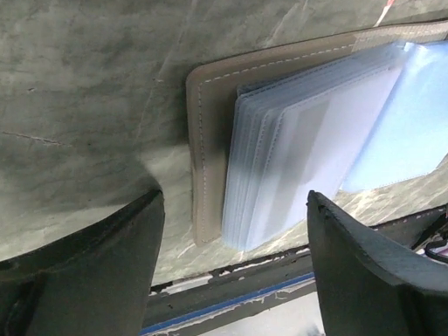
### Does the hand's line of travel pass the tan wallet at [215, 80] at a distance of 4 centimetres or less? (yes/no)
No.

